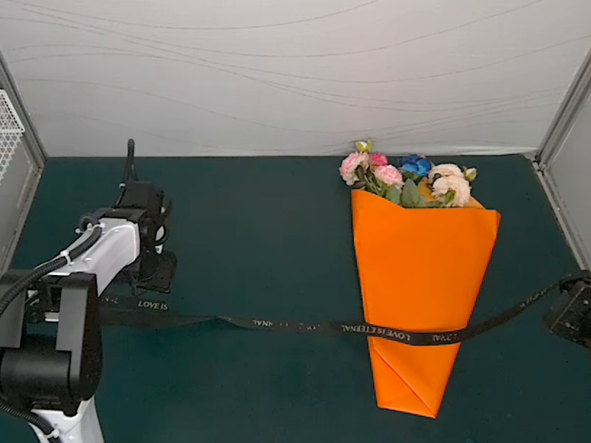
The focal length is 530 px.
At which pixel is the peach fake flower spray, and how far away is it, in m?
(448, 185), 1.122 m
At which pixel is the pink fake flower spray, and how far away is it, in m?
(352, 167), 1.169 m
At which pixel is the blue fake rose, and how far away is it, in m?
(421, 166), 1.170 m
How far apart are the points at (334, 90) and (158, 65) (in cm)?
37.7
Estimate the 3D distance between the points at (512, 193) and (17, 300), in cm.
107.6
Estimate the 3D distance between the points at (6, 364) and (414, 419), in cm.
64.0
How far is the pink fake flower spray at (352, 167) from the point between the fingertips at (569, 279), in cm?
56.9
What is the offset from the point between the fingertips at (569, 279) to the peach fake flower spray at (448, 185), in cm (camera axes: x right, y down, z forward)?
-0.1, -13.6, 45.7
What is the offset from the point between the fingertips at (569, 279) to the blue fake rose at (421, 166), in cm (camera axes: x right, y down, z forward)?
-4.6, -18.1, 50.5
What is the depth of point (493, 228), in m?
1.072
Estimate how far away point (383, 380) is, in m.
0.893
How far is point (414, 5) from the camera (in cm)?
97.6
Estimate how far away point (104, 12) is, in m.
0.988
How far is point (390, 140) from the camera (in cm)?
124.3
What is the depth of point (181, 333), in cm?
99.1
